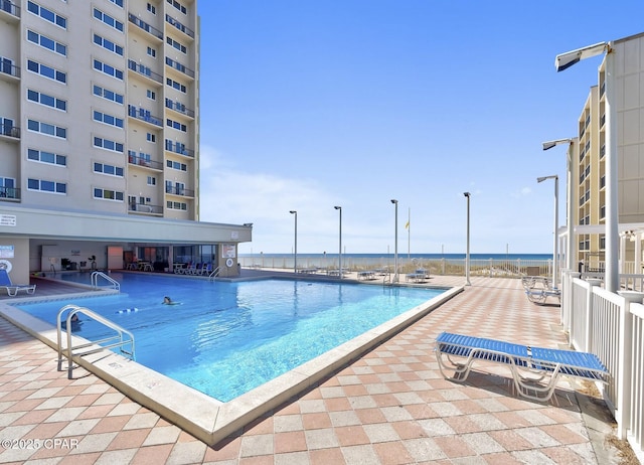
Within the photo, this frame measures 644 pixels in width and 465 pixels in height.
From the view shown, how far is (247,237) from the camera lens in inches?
851

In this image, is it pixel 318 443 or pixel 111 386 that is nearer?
pixel 318 443

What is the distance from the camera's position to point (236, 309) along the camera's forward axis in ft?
37.2

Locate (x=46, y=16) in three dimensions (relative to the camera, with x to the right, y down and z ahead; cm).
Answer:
(-1809, -1418, 2028)

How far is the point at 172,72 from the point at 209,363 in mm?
31194

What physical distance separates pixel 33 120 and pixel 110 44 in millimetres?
8561

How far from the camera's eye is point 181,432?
110 inches

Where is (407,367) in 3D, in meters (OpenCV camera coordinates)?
(1.18, 1.88, 4.30)

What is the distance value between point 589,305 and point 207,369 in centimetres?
634

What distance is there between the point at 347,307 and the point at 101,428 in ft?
30.7

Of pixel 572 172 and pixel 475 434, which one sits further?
pixel 572 172

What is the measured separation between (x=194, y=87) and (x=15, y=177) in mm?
17297

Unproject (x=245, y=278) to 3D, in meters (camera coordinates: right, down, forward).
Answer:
(-4.74, 2.82, 19.02)

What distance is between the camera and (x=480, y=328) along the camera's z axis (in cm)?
657

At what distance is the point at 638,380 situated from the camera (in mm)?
2430

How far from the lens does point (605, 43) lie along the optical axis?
3576 mm

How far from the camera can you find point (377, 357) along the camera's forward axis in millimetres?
4715

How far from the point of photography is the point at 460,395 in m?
3.49

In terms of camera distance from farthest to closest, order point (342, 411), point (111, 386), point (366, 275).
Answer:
point (366, 275) > point (111, 386) > point (342, 411)

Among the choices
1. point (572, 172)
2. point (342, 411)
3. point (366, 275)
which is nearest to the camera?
point (342, 411)

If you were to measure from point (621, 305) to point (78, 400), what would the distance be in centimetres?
546

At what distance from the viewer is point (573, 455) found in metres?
2.48
